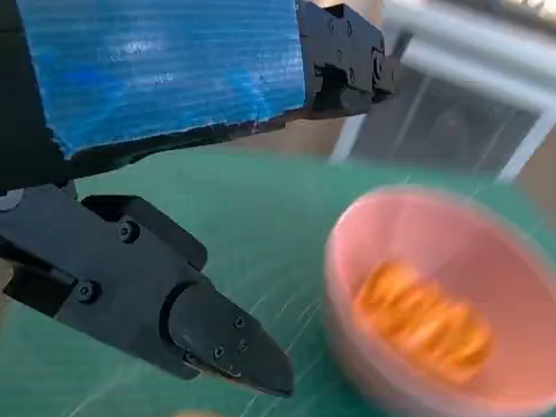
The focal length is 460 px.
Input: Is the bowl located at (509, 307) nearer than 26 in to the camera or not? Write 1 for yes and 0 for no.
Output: 1
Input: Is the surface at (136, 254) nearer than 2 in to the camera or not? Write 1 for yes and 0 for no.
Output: 0
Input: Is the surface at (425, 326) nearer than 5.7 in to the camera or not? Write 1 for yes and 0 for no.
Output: 0
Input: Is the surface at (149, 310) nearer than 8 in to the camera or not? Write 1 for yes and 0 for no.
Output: 1
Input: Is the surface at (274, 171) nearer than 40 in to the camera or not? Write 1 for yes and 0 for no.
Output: 1
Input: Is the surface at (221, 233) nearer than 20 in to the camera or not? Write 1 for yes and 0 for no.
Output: 1
